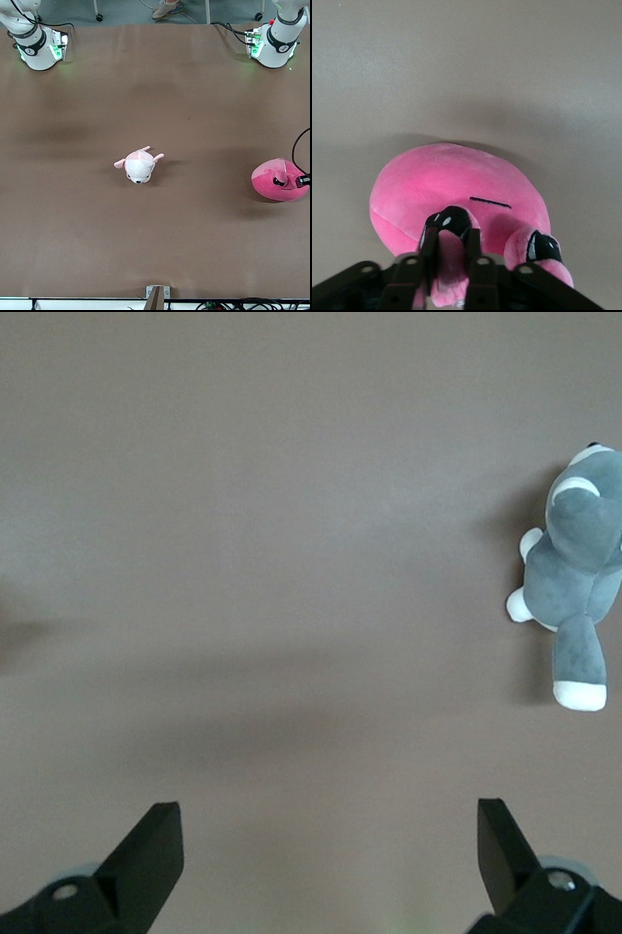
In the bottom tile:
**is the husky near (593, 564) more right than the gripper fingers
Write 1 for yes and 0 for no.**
1

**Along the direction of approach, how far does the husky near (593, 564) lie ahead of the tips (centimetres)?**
Approx. 34.2 centimetres.

